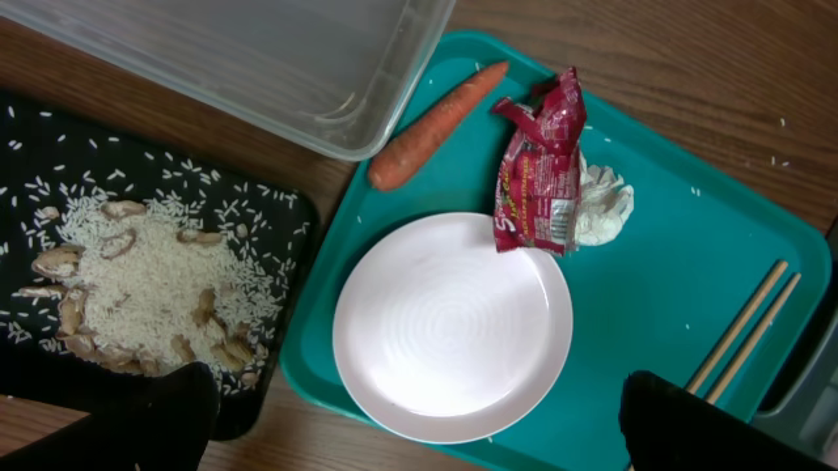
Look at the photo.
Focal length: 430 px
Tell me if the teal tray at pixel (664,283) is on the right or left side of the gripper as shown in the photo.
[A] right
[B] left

A

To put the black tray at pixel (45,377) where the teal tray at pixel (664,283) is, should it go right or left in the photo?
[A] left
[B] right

B

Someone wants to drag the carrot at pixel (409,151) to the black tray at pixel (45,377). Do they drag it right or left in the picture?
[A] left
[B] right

A

